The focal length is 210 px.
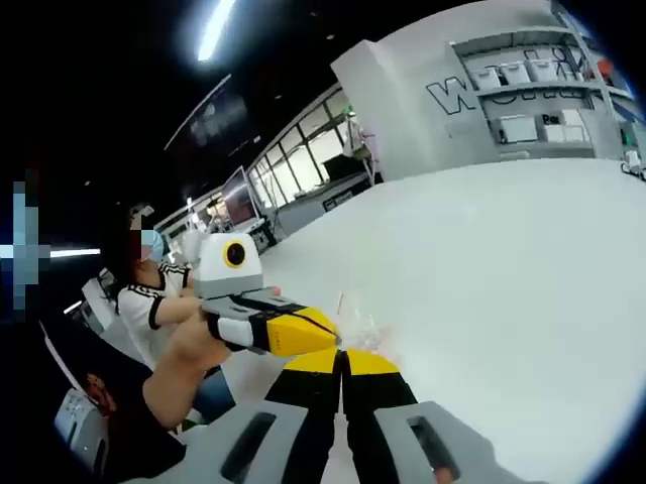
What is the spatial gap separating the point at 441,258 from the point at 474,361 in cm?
20.5

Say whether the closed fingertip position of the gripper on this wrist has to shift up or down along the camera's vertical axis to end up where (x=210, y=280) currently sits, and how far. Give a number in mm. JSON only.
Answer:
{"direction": "up", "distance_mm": 28}

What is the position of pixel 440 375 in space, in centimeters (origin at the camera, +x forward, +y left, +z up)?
(15.5, -9.7, -11.5)

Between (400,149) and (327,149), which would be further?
(327,149)

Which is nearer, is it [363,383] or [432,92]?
[363,383]

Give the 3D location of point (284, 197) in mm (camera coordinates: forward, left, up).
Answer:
(5495, 1383, 1468)

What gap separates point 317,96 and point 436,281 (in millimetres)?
4264

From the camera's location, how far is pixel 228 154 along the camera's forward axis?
2.371ft

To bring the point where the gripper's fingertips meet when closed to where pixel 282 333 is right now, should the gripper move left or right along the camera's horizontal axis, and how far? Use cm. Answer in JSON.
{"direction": "left", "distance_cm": 4.8}

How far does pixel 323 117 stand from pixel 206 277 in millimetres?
4314

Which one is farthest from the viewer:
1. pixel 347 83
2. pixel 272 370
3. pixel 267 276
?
pixel 347 83

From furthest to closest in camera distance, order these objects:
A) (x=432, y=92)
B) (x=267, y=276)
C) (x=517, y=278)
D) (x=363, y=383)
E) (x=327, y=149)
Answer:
(x=327, y=149) > (x=432, y=92) > (x=267, y=276) > (x=517, y=278) > (x=363, y=383)

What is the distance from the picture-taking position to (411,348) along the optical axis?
0.20m

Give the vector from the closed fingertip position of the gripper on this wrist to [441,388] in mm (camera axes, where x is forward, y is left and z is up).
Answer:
(14, -82, -66)

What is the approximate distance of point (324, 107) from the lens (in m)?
3.41

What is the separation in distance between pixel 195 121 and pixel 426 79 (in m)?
2.38

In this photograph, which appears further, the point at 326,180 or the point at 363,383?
the point at 326,180

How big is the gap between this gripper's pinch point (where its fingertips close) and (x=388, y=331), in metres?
0.13

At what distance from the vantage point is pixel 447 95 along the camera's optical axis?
1.64m

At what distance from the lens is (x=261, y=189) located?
18.417 feet

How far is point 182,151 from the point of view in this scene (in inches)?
29.70

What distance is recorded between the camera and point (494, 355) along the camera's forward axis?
0.14 metres

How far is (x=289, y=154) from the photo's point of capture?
4.65 metres

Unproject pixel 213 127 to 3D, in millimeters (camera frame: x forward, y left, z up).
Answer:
(669, 509, 518)

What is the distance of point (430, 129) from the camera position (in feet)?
6.67

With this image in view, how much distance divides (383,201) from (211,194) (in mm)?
5537

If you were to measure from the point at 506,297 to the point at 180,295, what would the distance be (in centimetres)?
87.7
